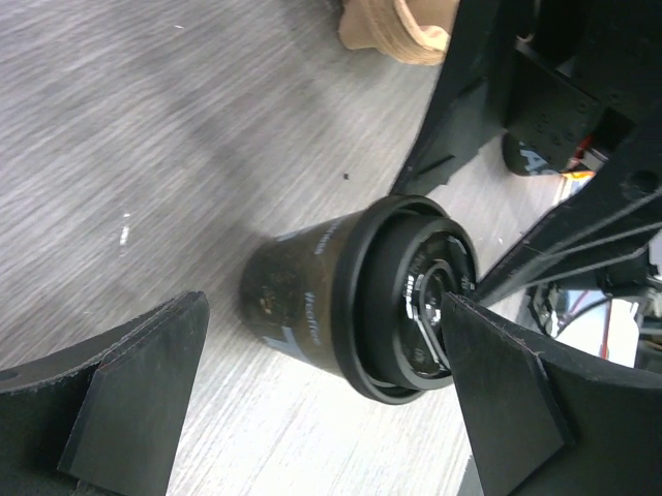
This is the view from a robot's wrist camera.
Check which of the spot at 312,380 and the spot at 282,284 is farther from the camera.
the spot at 312,380
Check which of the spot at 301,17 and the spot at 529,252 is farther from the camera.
the spot at 301,17
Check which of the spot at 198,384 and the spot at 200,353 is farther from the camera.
the spot at 198,384
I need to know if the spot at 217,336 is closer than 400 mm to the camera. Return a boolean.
true
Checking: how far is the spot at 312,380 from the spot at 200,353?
~133 mm
